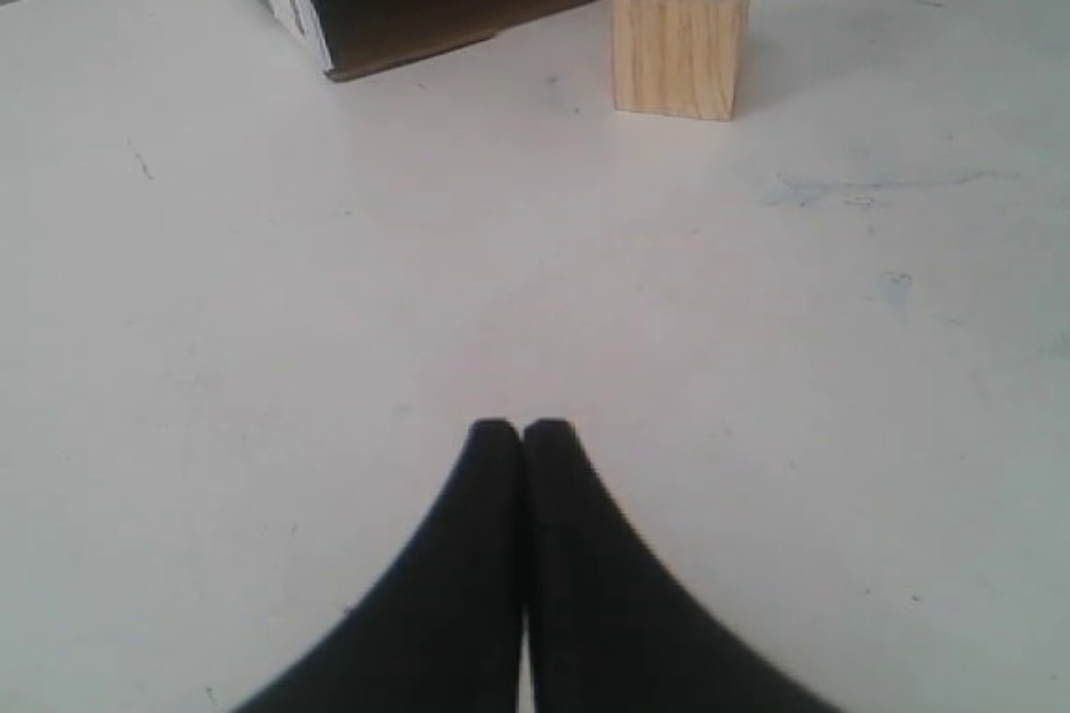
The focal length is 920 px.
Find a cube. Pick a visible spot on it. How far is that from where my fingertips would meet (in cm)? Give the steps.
Where the fingertips would meet: pixel (519, 486), depth ≈ 12.0 cm
Cube: pixel (683, 0), depth ≈ 42.7 cm
Ahead = object depth − fingertip depth = 42.7 − 12.0 = 30.7 cm
Right of the fingertips ≈ 8.0 cm
Down from the fingertips ≈ -14.2 cm
Total distance = √(ahead² + right² + down²) = √(30.7² + 8.0² + (-14.2)²) = 34.8 cm
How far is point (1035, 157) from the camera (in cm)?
41.4
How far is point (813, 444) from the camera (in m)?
0.296
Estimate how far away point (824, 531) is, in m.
0.271
